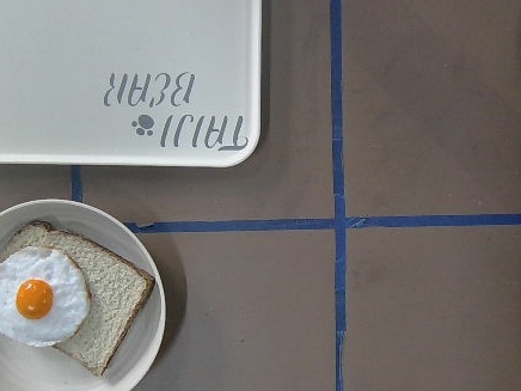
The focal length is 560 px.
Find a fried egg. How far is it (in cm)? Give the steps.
Position in the image: (37, 297)
Opposite edges: (2, 263), (73, 334)
Size in pixels = sqrt((73 - 2)^2 + (334 - 263)^2) = 100 px
Physical size ≈ 9.2 cm
Depth = focal length * physical size / size in pixels = 560 * 9.2 / 100 = 51.5 cm
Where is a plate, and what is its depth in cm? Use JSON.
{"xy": [37, 380], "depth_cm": 52.6}
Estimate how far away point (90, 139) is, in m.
0.514
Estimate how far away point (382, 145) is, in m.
0.508
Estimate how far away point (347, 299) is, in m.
0.519
